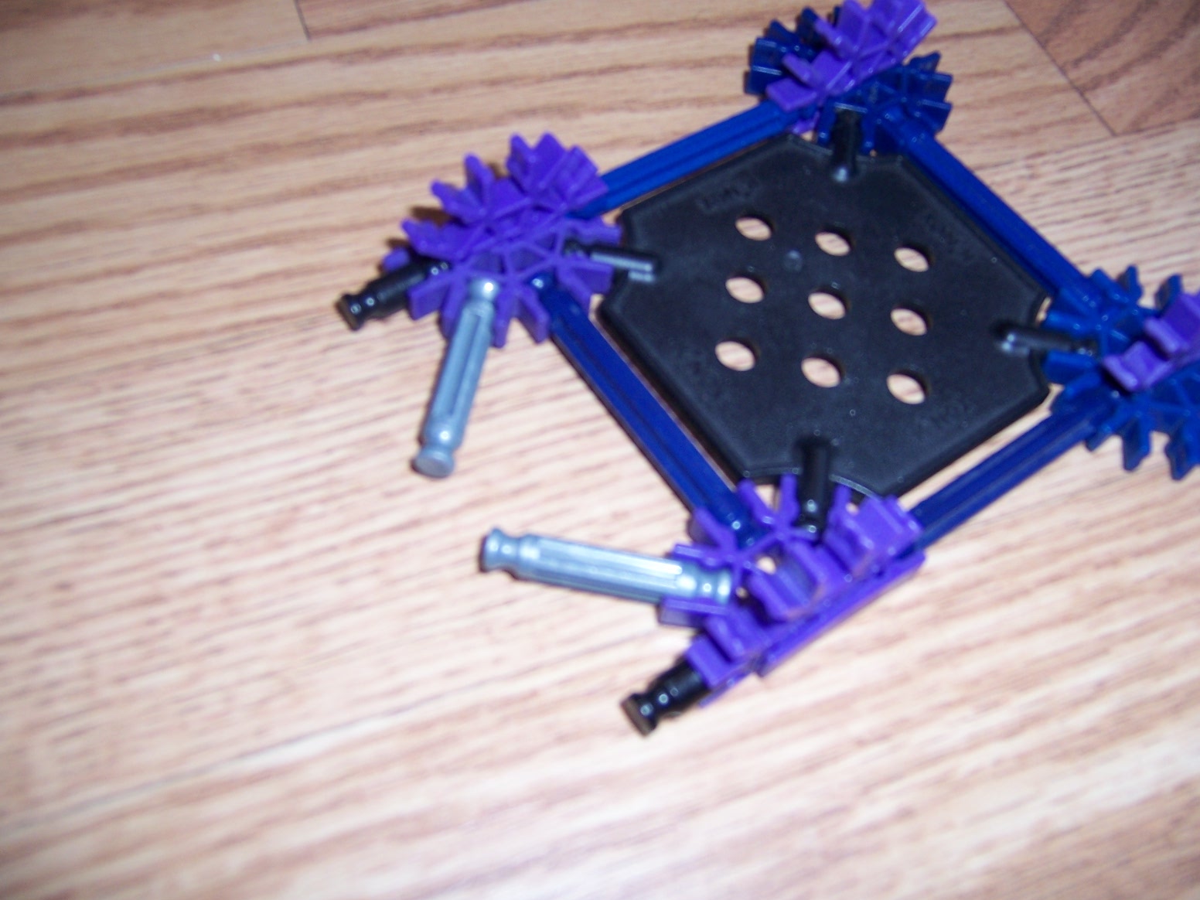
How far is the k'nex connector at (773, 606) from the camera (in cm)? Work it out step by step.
Edges: (623, 709), (909, 512)
Actual span ≈ 4.6 cm
Apparent span = sqrt((909 - 623)^2 + (709 - 512)^2) = 347 px
Focal length ≈ 1140 px
Distance from the camera = focal length * actual span / apparent span = 1140 * 4.6 / 347 = 15.1 cm
